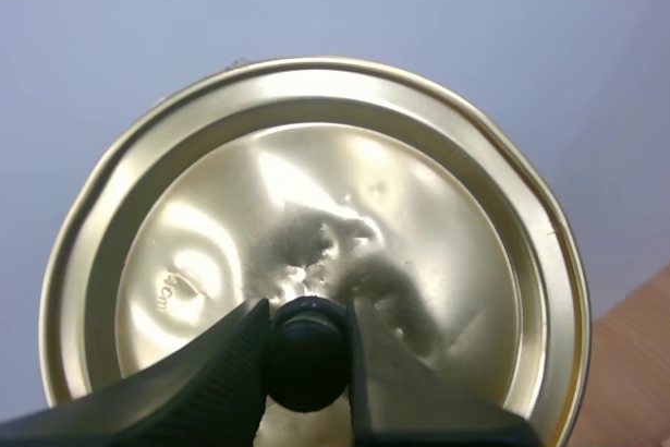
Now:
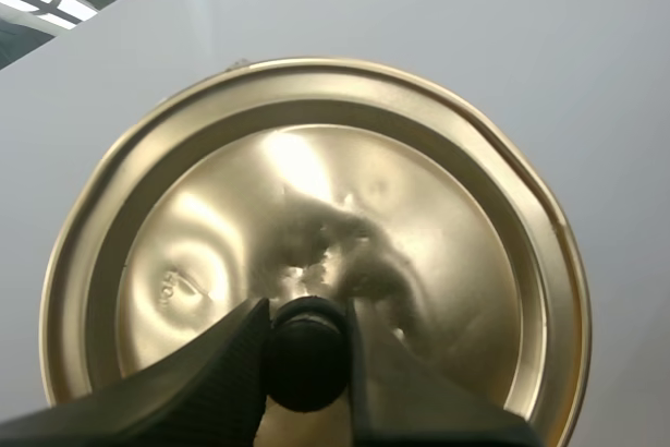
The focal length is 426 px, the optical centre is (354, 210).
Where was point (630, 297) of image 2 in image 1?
[554, 118]
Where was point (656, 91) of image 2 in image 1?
out of view
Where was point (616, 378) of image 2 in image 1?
hidden
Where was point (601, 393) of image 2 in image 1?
hidden
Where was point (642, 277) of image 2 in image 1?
[569, 93]
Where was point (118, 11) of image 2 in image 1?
out of view
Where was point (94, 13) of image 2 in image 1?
out of view
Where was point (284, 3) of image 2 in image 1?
out of view
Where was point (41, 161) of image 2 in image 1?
out of view
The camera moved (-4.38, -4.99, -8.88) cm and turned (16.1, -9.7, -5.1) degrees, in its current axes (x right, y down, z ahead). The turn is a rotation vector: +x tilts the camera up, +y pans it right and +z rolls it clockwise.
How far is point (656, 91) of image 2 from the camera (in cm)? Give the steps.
Same point in image 1: out of view, so can't triangulate
Estimated depth ~ 42.2 cm
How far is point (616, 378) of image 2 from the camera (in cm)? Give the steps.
Same point in image 1: hidden, so can't triangulate
Estimated depth ~ 45.0 cm
